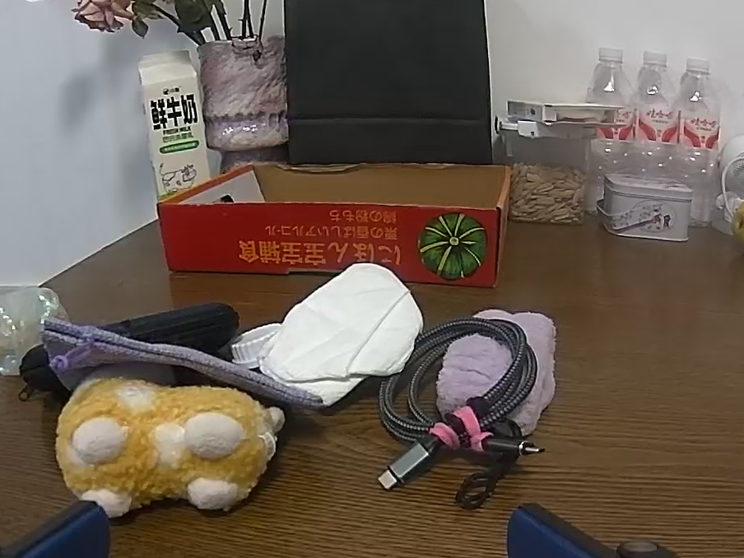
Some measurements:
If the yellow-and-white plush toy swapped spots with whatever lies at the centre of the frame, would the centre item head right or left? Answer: left
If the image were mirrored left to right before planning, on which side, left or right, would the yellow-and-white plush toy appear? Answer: right
